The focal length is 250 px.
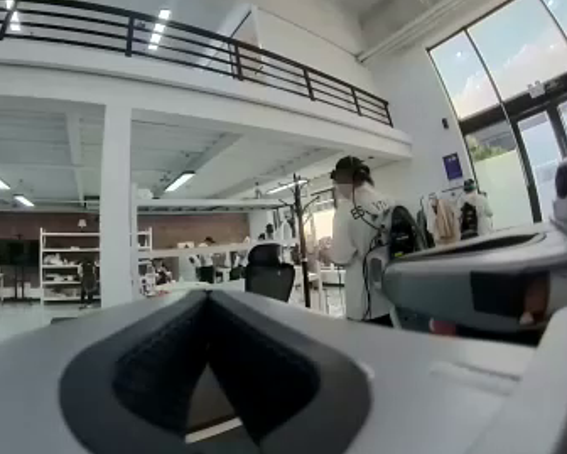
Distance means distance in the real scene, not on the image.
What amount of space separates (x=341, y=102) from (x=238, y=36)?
210.7cm

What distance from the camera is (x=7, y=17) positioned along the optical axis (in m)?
0.859

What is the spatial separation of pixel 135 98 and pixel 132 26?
103.2 cm

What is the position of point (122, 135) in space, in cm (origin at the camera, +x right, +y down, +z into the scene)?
(-117.3, -65.3, 153.7)

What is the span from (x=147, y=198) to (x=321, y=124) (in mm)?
2345

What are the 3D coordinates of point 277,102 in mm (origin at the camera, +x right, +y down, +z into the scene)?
(-13, -1319, 2539)

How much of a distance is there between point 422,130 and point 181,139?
15.065 feet

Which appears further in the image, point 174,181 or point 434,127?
point 434,127

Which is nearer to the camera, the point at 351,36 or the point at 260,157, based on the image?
the point at 260,157

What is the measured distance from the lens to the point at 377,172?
558.3cm

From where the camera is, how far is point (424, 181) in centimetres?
486.4

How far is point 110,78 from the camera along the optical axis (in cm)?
145.0

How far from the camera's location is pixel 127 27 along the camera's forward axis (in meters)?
1.688

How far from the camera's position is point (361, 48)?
513.9 cm

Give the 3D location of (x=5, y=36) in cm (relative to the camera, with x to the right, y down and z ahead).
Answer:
(-227.5, -155.5, 90.7)

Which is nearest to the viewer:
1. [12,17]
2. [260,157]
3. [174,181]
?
[12,17]

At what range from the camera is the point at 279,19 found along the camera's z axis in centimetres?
356.7

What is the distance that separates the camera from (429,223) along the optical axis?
14.907 ft

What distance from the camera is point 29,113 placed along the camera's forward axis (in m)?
1.465

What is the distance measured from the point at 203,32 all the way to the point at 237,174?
9.556ft

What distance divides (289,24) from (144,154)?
11.306ft

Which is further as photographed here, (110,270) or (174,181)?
(174,181)

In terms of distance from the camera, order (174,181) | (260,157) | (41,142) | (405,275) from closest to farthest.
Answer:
(405,275), (41,142), (174,181), (260,157)
